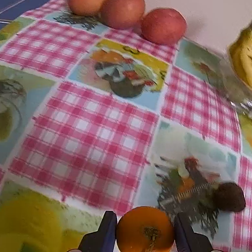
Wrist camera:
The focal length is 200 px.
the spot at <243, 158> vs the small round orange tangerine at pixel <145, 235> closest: The small round orange tangerine at pixel <145, 235>
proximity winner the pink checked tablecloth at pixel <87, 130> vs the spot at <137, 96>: The pink checked tablecloth at pixel <87, 130>
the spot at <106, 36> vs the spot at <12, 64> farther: The spot at <106, 36>
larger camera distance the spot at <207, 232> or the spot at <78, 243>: The spot at <207, 232>
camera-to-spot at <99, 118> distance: 210 millimetres
